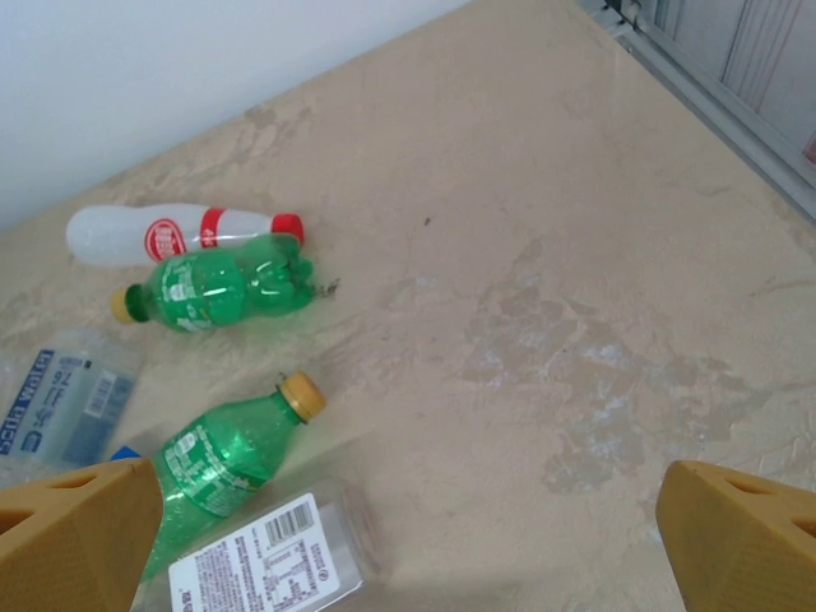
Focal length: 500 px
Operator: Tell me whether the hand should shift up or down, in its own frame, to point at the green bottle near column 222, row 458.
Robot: In the gripper's frame, pointing straight at the green bottle near column 222, row 458 requires the gripper to move down.
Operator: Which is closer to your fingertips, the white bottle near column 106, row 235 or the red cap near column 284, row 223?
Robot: The hand is nearer to either the white bottle near column 106, row 235 or the red cap near column 284, row 223, and that one is the red cap.
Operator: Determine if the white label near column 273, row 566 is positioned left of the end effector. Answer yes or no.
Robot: yes
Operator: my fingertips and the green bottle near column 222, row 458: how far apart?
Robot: Measured at the fingertips, my distance to the green bottle near column 222, row 458 is 22 cm.
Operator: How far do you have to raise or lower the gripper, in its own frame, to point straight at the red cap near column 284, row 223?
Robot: The gripper's vertical error to the red cap near column 284, row 223, expressed in its own frame, is 5 cm down.
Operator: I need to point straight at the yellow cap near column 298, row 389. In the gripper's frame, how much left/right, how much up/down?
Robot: Aligning the claw with the yellow cap near column 298, row 389 in the end effector's frame takes 7 cm left and 11 cm down.
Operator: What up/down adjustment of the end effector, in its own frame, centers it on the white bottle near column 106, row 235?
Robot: The up/down move of the end effector in its own frame that lines it up with the white bottle near column 106, row 235 is 7 cm down.
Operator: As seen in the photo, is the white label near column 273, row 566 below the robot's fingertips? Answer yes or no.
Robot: Yes.
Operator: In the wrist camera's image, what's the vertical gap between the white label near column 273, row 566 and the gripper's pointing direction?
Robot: In the eye-in-hand camera, the up/down gap between the gripper's aim and the white label near column 273, row 566 is 17 cm down.
